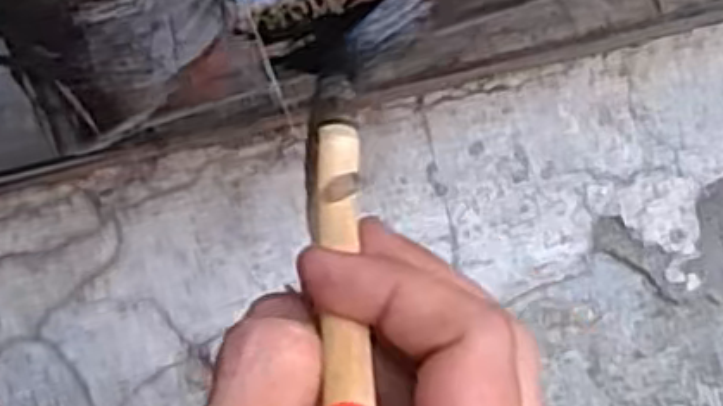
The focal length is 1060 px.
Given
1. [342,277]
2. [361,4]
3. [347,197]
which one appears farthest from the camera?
[361,4]

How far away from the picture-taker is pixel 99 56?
0.866ft

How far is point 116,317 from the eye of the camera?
1.395 ft

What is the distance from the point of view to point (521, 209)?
452 millimetres

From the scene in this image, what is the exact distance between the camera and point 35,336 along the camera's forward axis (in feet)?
1.383

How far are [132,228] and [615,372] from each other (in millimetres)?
214

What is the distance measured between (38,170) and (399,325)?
0.236m

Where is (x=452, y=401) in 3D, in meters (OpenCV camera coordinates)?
(0.018, 0.039, 0.208)

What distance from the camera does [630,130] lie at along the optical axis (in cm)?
46.3

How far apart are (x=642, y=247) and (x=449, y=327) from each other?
26.7 cm

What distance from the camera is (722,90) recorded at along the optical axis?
0.471 m

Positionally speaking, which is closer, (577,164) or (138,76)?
(138,76)

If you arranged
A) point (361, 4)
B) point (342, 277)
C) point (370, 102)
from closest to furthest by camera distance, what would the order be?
point (342, 277) → point (361, 4) → point (370, 102)

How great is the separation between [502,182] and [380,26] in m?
0.162

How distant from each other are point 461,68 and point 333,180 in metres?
0.194

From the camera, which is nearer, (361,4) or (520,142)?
(361,4)

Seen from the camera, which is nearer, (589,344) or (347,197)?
(347,197)

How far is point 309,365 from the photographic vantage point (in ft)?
0.708

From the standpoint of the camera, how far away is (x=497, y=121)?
1.481ft

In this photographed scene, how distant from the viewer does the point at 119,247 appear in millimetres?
428

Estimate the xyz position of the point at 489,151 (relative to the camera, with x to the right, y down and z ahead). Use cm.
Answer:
(5.5, -2.2, 45.1)

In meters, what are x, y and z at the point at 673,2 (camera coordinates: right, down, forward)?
(0.139, -0.089, 0.465)

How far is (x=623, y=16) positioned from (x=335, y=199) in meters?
0.248
